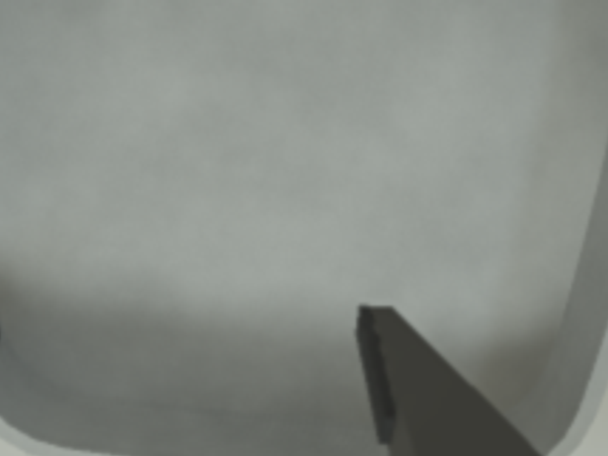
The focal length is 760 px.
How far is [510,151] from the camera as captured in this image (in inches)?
9.95

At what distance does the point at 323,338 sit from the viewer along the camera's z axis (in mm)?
278

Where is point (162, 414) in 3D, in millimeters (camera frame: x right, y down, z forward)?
(-53, 71, 281)

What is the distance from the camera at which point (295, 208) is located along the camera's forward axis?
0.259 metres

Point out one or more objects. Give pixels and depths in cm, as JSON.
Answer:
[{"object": "tray", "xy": [306, 60], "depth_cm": 24.0}]

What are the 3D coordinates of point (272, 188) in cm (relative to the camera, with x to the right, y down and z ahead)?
(-1.0, -1.3, 25.6)

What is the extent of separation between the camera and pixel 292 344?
279mm

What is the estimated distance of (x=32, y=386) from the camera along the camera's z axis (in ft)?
0.898

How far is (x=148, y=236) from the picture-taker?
0.261 metres

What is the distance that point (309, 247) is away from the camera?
26.4 cm

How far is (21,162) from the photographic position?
0.250 meters
